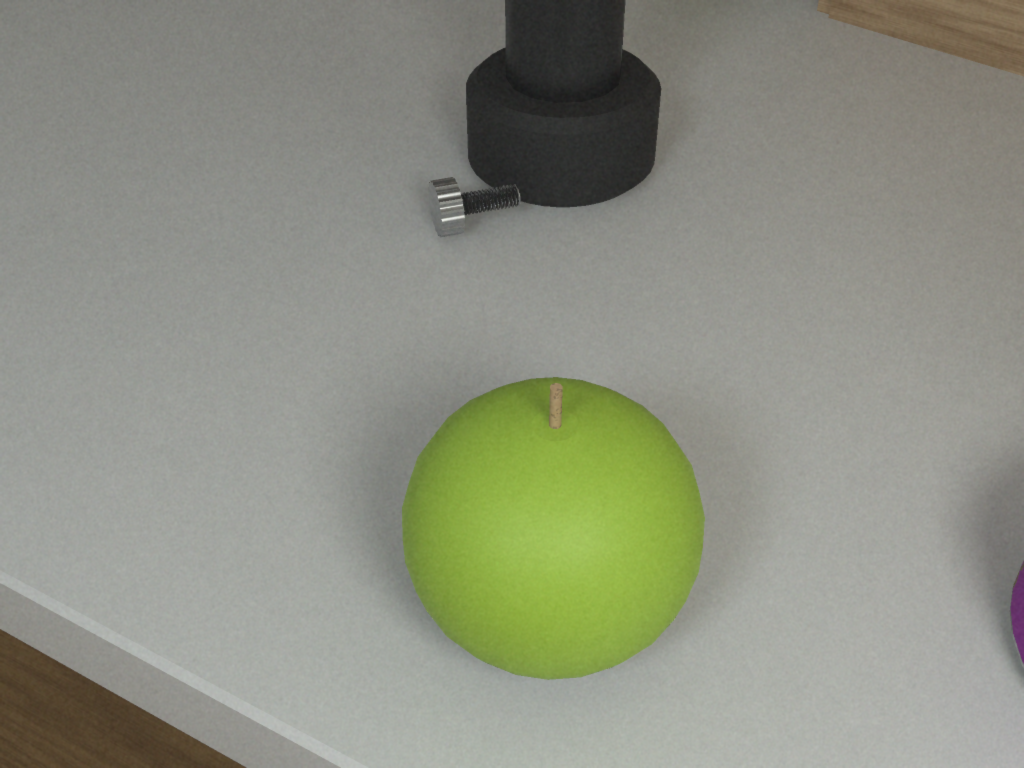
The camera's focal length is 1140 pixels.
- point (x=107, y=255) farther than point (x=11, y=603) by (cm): 9.6
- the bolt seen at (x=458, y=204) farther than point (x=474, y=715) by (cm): 12.7
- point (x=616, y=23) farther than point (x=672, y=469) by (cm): 14.4
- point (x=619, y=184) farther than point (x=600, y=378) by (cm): 6.4
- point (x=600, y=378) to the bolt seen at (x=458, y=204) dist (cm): 8.4
